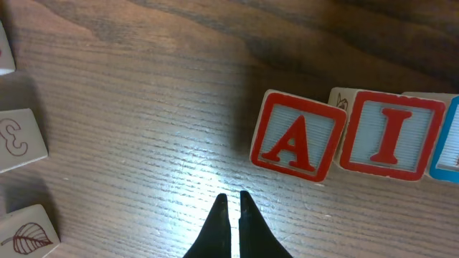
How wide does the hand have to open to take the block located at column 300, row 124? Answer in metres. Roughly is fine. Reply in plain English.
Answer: 0.03 m wide.
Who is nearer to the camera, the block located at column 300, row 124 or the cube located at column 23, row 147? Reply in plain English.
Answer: The block is closest.
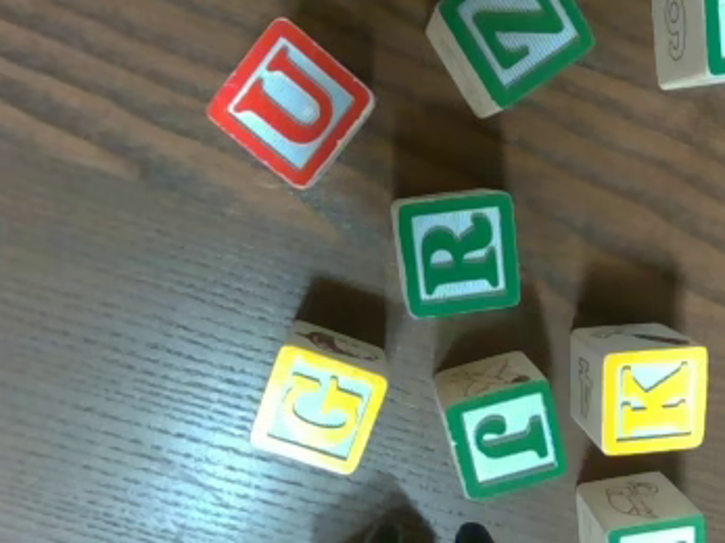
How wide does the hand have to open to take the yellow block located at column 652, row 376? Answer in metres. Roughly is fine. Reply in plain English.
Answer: 0.03 m wide.
